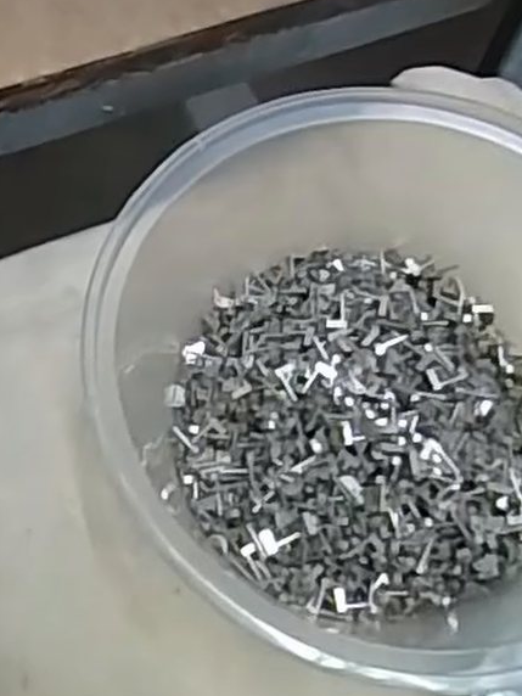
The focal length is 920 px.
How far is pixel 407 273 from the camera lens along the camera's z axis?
10.86 inches

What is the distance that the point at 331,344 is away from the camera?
0.260 meters

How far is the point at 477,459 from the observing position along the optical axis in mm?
252

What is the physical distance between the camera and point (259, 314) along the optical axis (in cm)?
27.0

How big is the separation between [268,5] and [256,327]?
11.6 cm

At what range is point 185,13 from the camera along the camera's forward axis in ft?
0.978

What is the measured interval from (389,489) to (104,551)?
78 mm

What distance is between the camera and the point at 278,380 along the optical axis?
25.9 centimetres

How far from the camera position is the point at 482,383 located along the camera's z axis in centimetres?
26.1

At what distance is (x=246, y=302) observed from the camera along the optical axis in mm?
272

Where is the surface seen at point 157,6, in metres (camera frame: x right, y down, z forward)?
(-0.035, -0.116, 0.300)

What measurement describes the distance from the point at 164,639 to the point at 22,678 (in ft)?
0.122

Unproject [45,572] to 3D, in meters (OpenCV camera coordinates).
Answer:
(-0.058, 0.059, 0.248)

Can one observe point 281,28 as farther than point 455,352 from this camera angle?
Yes

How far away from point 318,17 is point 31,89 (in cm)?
10.5

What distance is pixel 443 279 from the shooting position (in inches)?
10.89

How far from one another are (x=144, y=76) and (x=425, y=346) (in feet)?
0.441

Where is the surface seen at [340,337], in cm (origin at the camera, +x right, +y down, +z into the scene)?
(2.1, -0.4, 26.0)

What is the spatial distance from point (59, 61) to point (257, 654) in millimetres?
186
